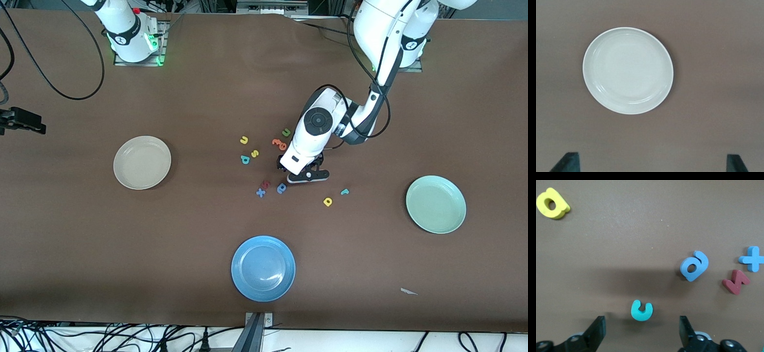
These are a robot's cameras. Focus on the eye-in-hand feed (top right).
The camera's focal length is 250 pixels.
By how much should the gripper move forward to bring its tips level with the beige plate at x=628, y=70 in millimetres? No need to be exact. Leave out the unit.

405

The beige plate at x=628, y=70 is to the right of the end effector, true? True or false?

false

